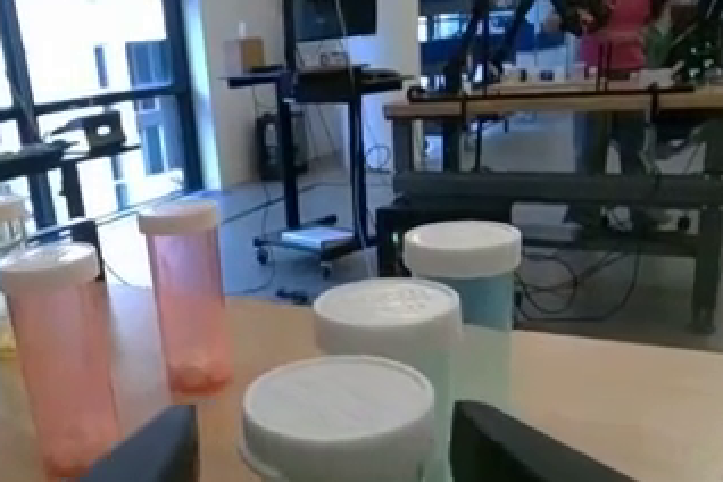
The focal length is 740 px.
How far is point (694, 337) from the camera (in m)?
2.544
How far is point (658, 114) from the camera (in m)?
2.566
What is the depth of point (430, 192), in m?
2.820
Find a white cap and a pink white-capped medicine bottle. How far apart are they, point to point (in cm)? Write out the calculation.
White cap: pixel (339, 408), depth ~ 10.1 cm
Pink white-capped medicine bottle: pixel (48, 273), depth ~ 18.3 cm
Gap in the image plane ~ 6.8 cm
Depth gap = 18.3 - 10.1 = 8.2 cm
Straight-line distance = sqrt(gap in the image plane**2 + depth gap**2) = sqrt(6.8**2 + 8.2**2) = 10.7 cm
